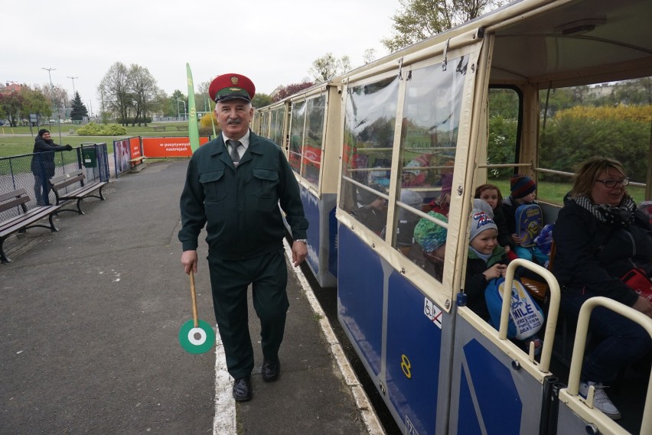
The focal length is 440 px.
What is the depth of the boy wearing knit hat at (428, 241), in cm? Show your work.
Endpoints: (432, 210), (426, 271)
Real size ≈ 31.2 cm
Size in pixels = √((432 − 426)² + (271 − 210)²) = 61 px
Depth = focal length × real size / size in pixels = 440 × 31.2 / 61 = 225.0 cm
